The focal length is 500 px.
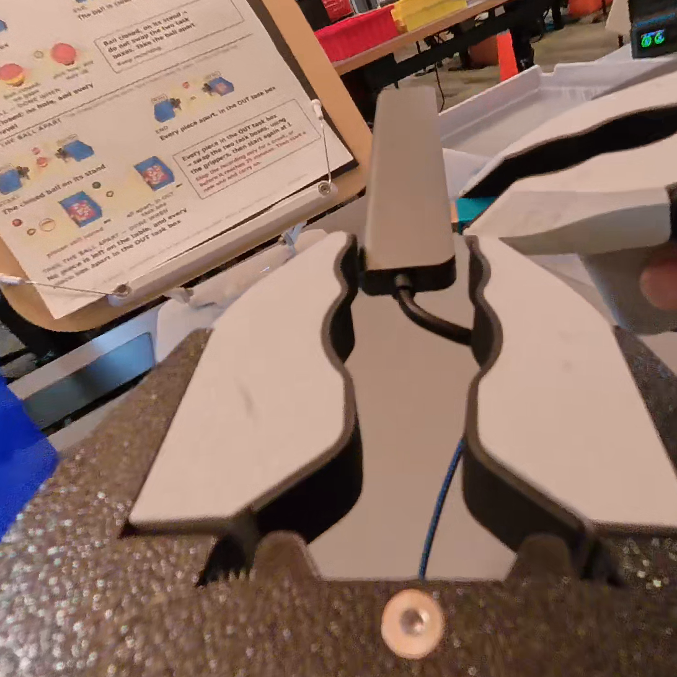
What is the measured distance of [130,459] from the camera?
0.077 metres

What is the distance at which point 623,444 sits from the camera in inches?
2.67

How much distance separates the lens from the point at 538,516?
2.59 inches

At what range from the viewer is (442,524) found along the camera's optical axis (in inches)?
10.56

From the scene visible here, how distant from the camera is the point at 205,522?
2.69 inches

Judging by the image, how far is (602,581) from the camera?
62 mm

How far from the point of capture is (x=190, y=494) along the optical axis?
0.071 meters

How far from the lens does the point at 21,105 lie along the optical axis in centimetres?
44.2

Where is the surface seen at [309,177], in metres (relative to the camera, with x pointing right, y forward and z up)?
(-0.022, 0.466, 0.155)

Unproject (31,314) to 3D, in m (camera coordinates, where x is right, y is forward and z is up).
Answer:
(-0.236, 0.445, 0.025)
